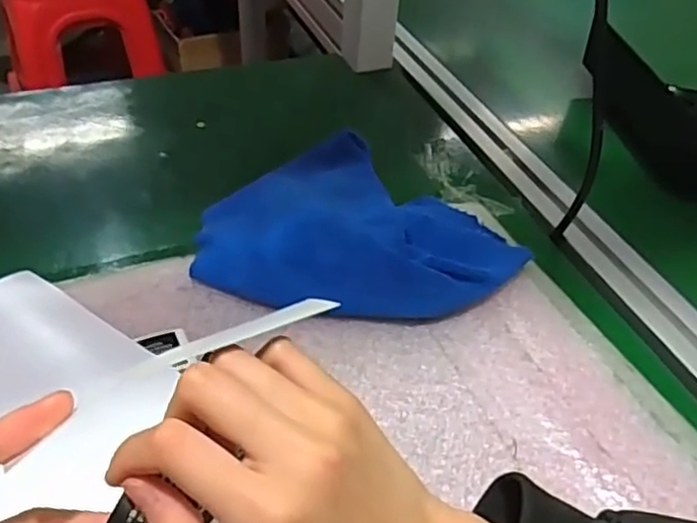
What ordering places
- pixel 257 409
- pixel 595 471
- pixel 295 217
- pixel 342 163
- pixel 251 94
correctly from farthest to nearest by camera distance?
1. pixel 251 94
2. pixel 342 163
3. pixel 295 217
4. pixel 595 471
5. pixel 257 409

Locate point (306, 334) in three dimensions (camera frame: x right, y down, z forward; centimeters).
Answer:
(-2.4, 4.2, 37.9)

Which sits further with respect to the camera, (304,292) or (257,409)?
(304,292)

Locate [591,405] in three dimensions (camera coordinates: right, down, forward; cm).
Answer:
(13.1, 7.7, 35.4)

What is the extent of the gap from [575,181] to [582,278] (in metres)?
0.186

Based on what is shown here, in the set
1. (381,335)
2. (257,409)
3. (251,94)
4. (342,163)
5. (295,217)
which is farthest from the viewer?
(251,94)

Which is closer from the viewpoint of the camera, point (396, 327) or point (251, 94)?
point (396, 327)

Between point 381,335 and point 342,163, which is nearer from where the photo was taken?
point 381,335

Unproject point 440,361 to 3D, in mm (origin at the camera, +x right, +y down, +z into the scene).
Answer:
(52, 56, 372)

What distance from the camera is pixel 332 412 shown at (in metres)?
0.225

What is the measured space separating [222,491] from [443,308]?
221mm

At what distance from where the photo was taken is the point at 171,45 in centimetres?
164.6

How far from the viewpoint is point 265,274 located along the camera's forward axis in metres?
0.402

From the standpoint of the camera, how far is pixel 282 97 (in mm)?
580

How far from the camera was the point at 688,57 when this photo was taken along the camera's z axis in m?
1.035

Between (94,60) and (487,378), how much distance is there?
1.620 meters

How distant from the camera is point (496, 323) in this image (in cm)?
39.1

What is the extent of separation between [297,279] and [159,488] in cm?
20.0

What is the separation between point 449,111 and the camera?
1.954ft

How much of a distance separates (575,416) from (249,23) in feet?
3.313

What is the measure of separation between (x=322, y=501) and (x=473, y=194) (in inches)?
13.59

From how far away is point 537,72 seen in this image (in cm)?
125.2

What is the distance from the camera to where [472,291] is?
1.298 feet
